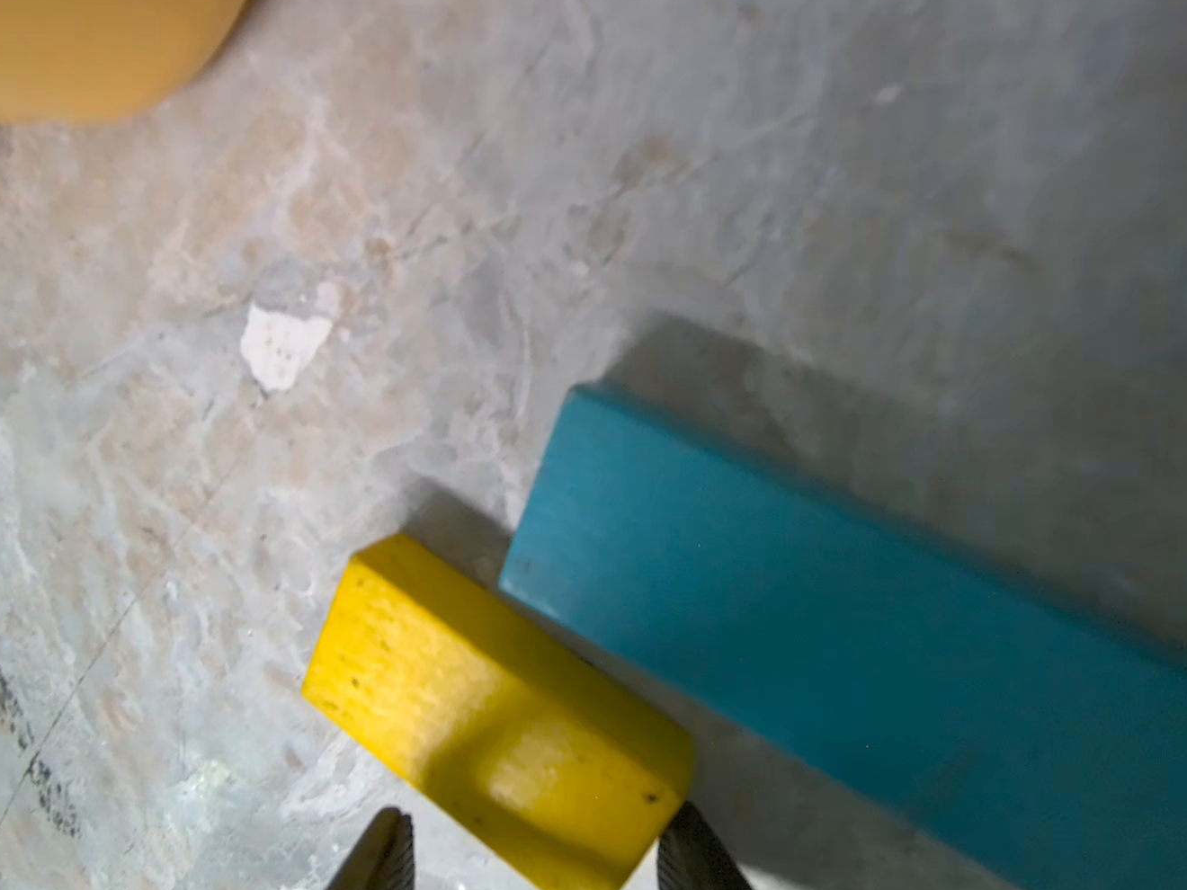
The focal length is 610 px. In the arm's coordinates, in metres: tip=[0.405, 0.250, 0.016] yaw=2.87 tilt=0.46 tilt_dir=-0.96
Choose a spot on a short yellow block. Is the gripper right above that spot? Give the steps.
Short yellow block: at (482, 725)
Spot straight below the gripper: (520, 838)
Gap right in the image ~ -0.004 m
Gap up in the image ~ 0.019 m
Image right, in the arm's axes = (cos(yaw), sin(yaw)) = (cos(2.87), sin(2.87)) = (-0.963, 0.268)
Image up, in the arm's axes = (-sin(yaw), cos(yaw)) = (-0.268, -0.963)
Move = gap right * image right + gap up * image up = -0.004 * (-0.963, 0.268) + 0.019 * (-0.268, -0.963) = (-0.001, -0.019) m
New position = tip + move = (0.405, 0.250) + (-0.001, -0.019) = (0.404, 0.231) m
Distance to move = sqrt((-0.001)**2 + (-0.019)**2) = 0.019 m
Lined up (within 0.02 m)? 0.019 < 0.02, so yes
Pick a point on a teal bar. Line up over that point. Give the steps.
Teal bar: at (952, 689)
Spot straight below the gripper: (520, 838)
Gap right in the image ~ 0.054 m
Gap up in the image ~ 0.034 m
Image right, in the arm's axes = (cos(yaw), sin(yaw)) = (cos(2.87), sin(2.87)) = (-0.963, 0.268)
Image up, in the arm's axes = (-sin(yaw), cos(yaw)) = (-0.268, -0.963)
Move = gap right * image right + gap up * image up = 0.054 * (-0.963, 0.268) + 0.034 * (-0.268, -0.963) = (-0.061, -0.018) m
New position = tip + move = (0.405, 0.250) + (-0.061, -0.018) = (0.344, 0.232) m
Distance to move = sqrt((-0.061)**2 + (-0.018)**2) = 0.064 m
Lined up already (within 0.02 m)? 0.064 >= 0.02, so no
